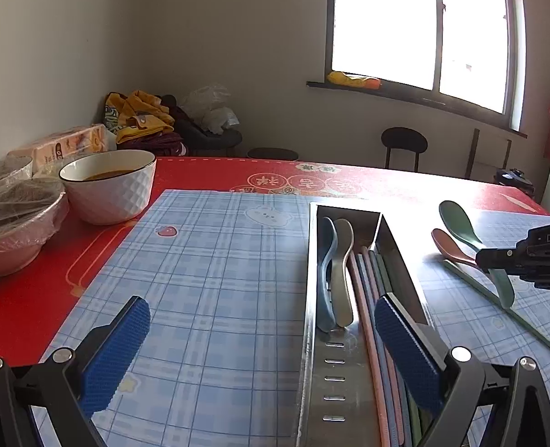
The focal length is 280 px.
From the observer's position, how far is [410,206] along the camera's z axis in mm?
452

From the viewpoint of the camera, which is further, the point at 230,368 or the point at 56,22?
the point at 56,22

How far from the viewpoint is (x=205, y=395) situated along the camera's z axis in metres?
0.153

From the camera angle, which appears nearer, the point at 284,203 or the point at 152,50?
the point at 284,203

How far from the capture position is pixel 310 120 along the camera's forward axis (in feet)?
4.127

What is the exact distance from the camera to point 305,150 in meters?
1.319

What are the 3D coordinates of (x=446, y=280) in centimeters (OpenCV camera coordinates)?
(19.6, 6.6, 27.1)

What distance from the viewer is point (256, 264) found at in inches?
11.25

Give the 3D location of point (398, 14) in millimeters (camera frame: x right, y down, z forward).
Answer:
(698, -1134, 1102)

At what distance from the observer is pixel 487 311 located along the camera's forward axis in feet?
0.726

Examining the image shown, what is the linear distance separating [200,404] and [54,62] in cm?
85.3

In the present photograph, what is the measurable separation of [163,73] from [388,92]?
1.100 metres

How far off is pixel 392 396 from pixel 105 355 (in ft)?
0.581

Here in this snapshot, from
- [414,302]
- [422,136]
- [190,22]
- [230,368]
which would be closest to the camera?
[230,368]

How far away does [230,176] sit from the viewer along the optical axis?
51.6 centimetres

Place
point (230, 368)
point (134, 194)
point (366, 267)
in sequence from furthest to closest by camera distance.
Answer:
point (134, 194)
point (366, 267)
point (230, 368)

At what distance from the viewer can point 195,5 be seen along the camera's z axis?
97.6cm

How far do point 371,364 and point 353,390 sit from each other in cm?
2.7

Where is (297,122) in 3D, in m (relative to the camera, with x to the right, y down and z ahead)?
(0.112, -0.474, 1.260)

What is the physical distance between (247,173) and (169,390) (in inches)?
17.40

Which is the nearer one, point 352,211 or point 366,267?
point 366,267

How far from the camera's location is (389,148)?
126.8 cm

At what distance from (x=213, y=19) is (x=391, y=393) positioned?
1414 mm
